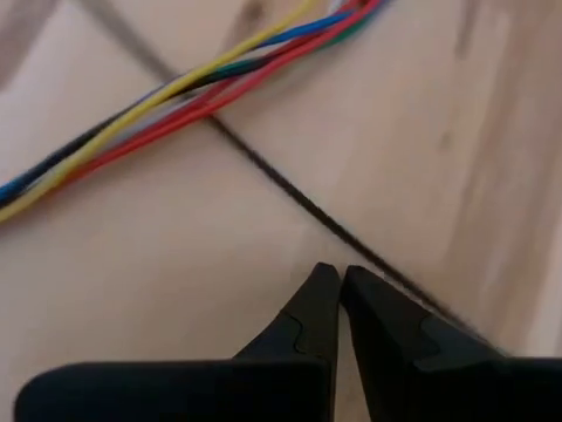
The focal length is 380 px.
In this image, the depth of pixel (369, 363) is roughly 8 cm.
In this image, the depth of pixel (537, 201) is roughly 11 cm.
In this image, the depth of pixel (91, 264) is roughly 9 cm.
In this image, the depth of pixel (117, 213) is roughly 10 cm.
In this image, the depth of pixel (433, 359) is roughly 5 cm.
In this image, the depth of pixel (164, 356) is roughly 9 cm.
